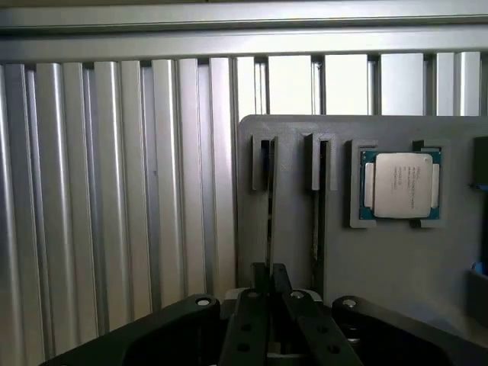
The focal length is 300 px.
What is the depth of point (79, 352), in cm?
7.4
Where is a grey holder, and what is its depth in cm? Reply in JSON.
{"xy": [381, 290], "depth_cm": 20.6}
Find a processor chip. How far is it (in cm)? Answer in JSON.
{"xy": [400, 184], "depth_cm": 18.8}
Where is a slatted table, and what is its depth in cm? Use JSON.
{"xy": [115, 191], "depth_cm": 21.0}
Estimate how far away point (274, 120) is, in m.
0.201
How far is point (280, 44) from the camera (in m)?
0.204
